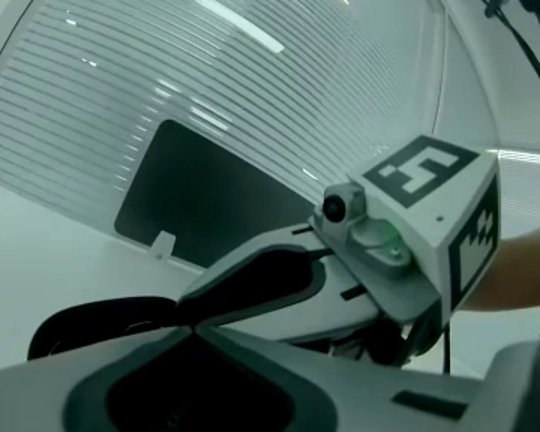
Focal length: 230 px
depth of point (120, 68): 31.7 cm
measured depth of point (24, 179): 25.9 cm
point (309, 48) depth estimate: 50.8 cm
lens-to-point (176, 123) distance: 34.8 cm
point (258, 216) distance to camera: 47.1 cm
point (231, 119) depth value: 44.5 cm
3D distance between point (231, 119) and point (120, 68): 24.3 cm
